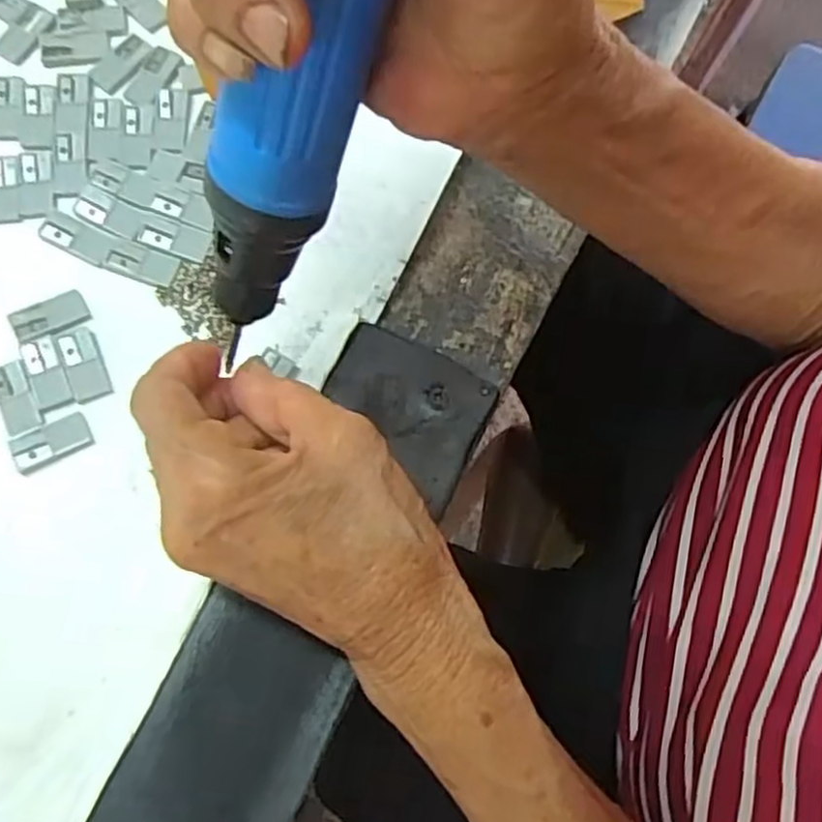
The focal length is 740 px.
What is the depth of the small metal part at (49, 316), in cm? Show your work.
Edges: (13, 331), (85, 302)
True size ~ 3.0 cm
Apparent size = sqrt((85 - 13)**2 + (331 - 302)**2) = 78 px
Distance from the camera = focal length * true size / apparent size = 740 * 3.0 / 78 = 28.5 cm
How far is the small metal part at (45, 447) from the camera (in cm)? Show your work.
Edges: (12, 460), (88, 425)
True size ~ 3.0 cm
Apparent size = sqrt((88 - 12)**2 + (460 - 425)**2) = 84 px
Distance from the camera = focal length * true size / apparent size = 740 * 3.0 / 84 = 26.4 cm
